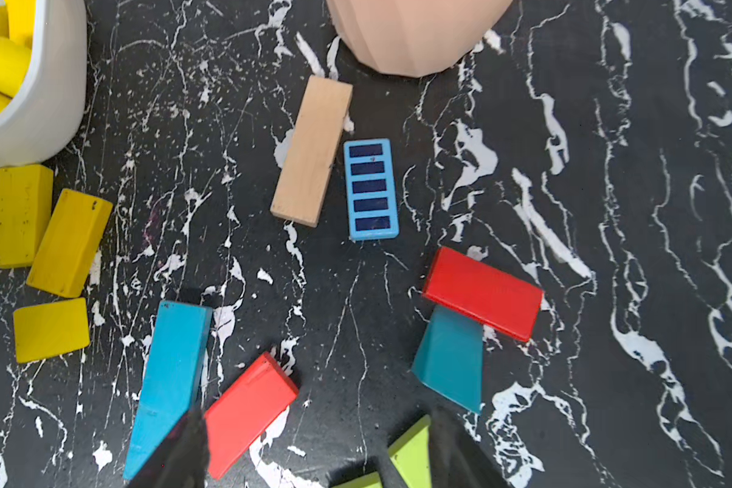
Prompt: After trading the spots of the short yellow block at <70, 243> and the small blue block at <447, 364>, which way would the small blue block at <447, 364> have moved in the picture, left or right?
Response: left

Prompt: Suppose something hits the small blue block at <447, 364> on the side opposite the short yellow block at <70, 243>. Does the small blue block at <447, 364> move right or left in the image?
Response: left

